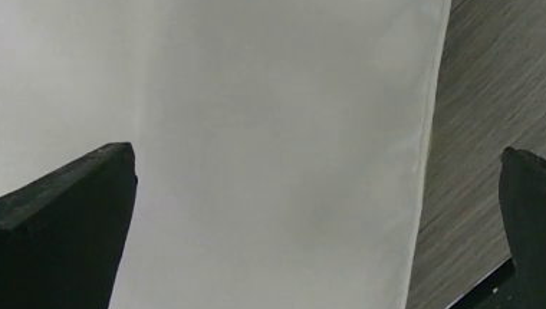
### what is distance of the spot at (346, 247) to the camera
10.4 inches

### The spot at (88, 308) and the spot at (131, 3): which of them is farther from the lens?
the spot at (131, 3)

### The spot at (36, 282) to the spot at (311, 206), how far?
6.2 inches

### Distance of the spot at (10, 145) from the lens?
9.9 inches

